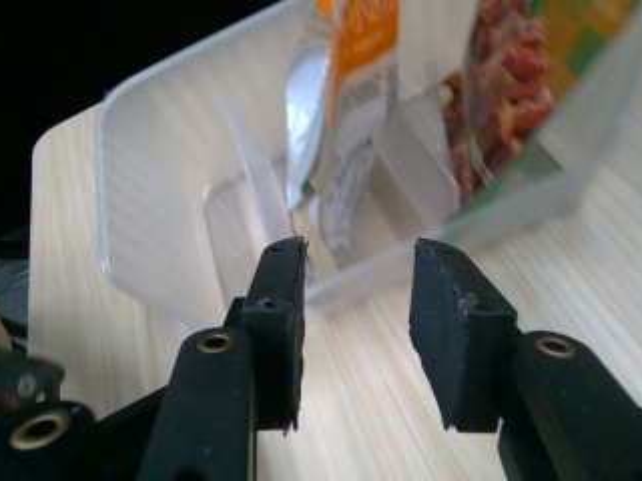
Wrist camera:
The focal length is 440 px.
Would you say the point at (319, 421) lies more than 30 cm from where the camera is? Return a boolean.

False

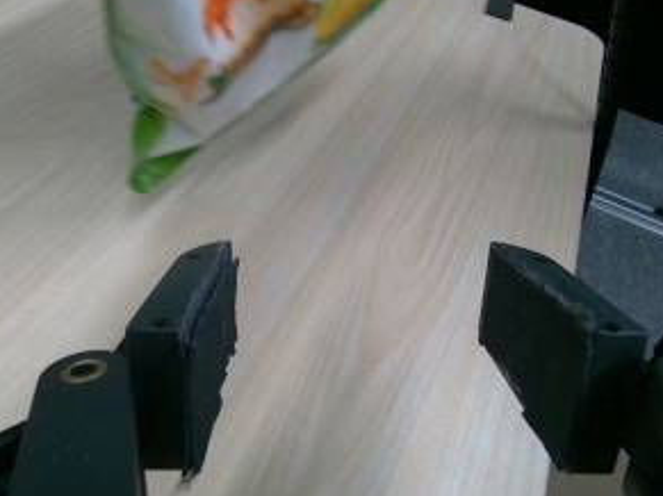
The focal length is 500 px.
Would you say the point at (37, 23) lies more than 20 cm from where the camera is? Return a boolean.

True

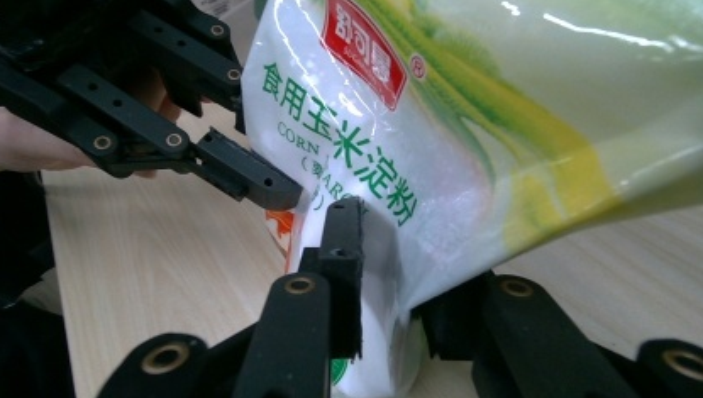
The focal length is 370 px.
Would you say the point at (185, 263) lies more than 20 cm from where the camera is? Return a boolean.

True

